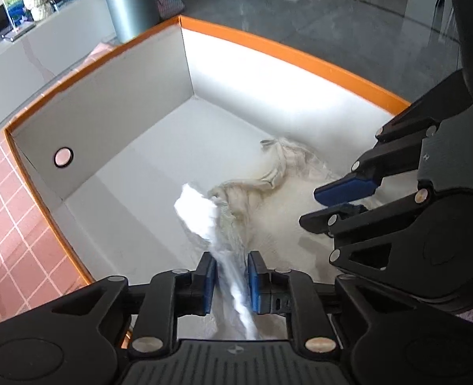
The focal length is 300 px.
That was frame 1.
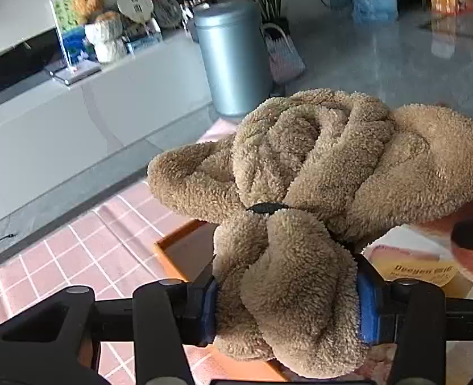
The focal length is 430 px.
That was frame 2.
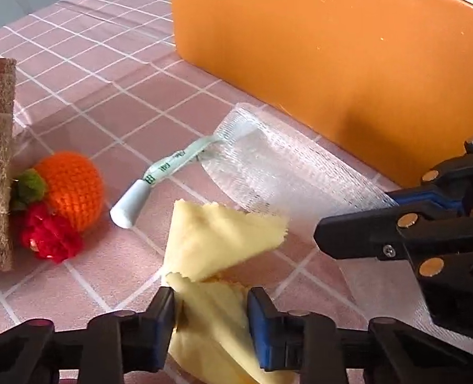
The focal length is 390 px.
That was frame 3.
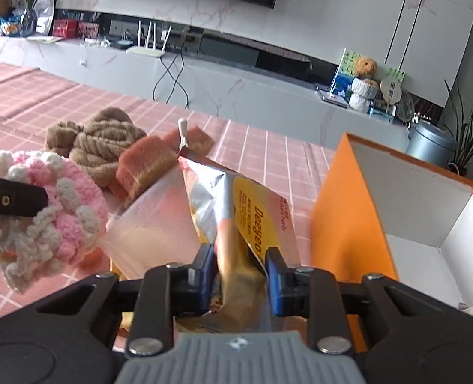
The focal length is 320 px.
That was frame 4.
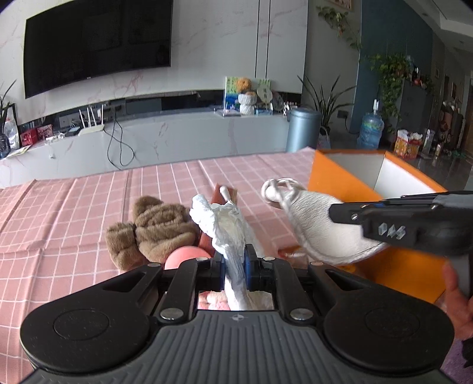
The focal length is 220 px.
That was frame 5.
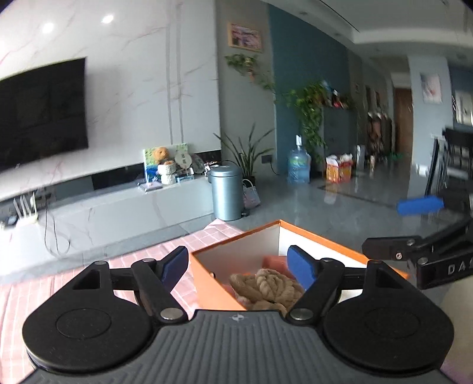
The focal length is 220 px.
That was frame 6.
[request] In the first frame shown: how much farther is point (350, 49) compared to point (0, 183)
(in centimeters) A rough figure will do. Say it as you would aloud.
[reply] eighty-six centimetres
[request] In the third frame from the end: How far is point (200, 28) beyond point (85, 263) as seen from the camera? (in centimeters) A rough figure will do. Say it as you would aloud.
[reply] one hundred thirty-eight centimetres
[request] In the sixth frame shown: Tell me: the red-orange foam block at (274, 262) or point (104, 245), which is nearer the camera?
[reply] the red-orange foam block at (274, 262)
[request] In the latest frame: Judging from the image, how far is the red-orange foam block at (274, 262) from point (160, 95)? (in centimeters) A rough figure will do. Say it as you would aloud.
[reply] one hundred sixty-six centimetres
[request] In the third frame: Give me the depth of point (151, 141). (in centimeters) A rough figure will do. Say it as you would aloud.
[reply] twenty-four centimetres
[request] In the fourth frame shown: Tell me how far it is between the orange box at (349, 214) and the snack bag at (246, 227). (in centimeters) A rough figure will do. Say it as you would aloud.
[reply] fourteen centimetres
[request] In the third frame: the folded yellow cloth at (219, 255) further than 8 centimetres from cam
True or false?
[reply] true
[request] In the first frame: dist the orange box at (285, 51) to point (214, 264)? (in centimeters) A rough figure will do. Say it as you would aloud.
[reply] nineteen centimetres
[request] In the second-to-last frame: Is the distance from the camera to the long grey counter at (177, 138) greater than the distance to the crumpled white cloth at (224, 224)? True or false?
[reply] true
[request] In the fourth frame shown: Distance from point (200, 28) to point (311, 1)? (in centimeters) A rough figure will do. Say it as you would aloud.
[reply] sixty-four centimetres
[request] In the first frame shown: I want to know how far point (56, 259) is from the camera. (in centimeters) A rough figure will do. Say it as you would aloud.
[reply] twenty-three centimetres
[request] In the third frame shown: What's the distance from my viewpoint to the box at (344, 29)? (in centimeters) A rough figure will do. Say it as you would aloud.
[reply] nineteen centimetres
